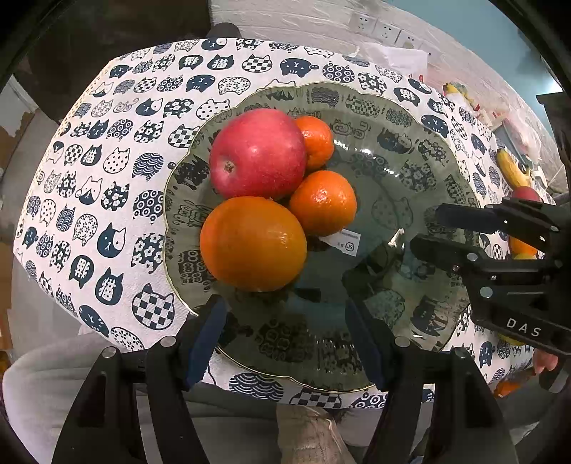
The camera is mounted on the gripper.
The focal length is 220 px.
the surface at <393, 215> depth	7.3 inches.
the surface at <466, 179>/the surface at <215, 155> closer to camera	The surface at <215, 155>.
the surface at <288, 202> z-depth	6.0 inches.
